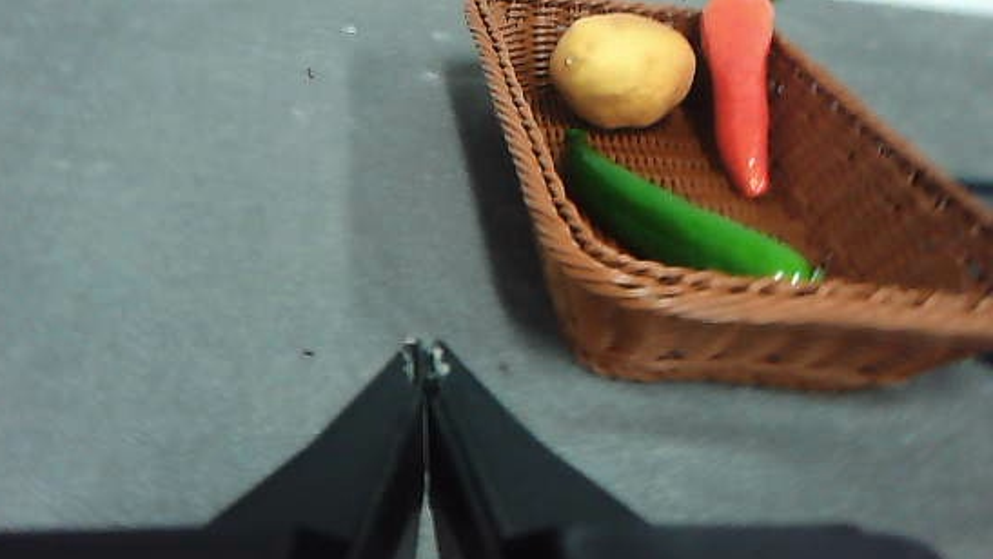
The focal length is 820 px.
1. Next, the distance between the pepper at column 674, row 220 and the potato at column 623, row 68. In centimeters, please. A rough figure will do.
11 cm.
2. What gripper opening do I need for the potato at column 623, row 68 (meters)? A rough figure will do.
0.08 m.
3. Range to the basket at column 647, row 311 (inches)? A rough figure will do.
10 in.
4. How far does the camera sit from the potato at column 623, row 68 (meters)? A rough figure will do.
0.43 m.
